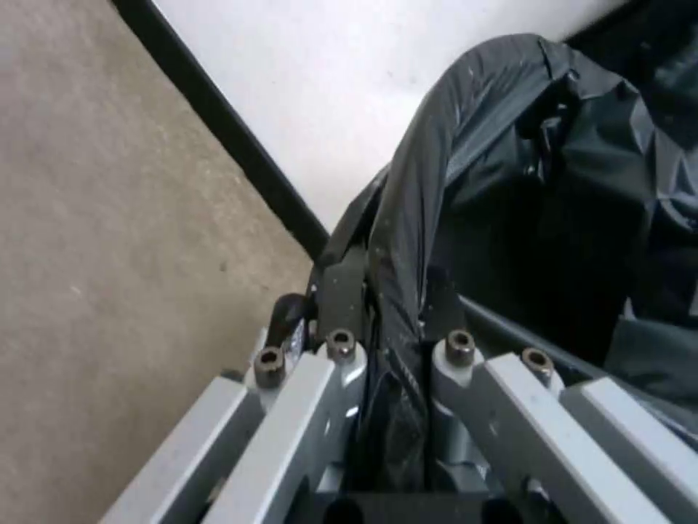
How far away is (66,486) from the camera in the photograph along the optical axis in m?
0.319

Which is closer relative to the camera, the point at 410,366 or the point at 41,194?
the point at 410,366

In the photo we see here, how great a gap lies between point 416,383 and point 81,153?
1.630 ft

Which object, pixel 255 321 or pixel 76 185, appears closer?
pixel 76 185

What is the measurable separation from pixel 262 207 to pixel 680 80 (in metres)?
0.561

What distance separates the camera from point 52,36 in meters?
0.458

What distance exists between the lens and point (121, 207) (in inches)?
17.24

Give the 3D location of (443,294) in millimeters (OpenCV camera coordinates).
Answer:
(32, 8, 120)

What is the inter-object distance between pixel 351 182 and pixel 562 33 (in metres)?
0.317

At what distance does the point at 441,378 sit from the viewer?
0.096 m

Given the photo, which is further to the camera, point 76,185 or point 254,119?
point 254,119

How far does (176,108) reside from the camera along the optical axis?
0.543m

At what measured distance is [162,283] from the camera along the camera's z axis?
17.33 inches

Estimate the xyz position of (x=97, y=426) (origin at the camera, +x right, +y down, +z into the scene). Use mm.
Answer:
(-249, 120, 347)

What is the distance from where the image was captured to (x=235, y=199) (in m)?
0.570

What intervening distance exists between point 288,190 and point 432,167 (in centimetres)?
49.9

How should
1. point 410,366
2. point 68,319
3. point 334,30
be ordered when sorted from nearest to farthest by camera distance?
point 410,366, point 68,319, point 334,30

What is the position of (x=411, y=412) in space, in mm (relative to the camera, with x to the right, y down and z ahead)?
(17, 30, 96)

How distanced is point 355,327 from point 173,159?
0.496 metres

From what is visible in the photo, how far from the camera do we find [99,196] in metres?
0.427

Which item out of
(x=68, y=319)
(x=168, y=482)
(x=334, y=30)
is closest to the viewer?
(x=168, y=482)

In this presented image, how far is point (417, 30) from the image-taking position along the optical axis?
0.460 m

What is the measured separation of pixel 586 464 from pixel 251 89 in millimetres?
573
